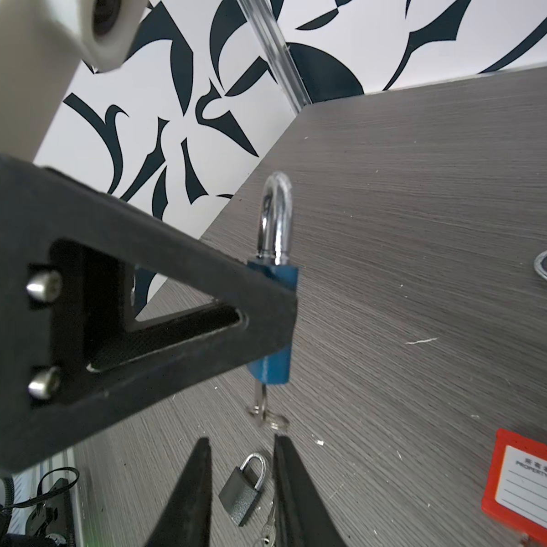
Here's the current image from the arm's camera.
**how far is the small dark grey padlock at pixel column 243, row 492 off the gripper line vertically in the hand cam
Use cm.**
down 19cm

**What forward advance puts the fingertips level with the small dark grey padlock at pixel column 243, row 492? Use cm.**
10cm

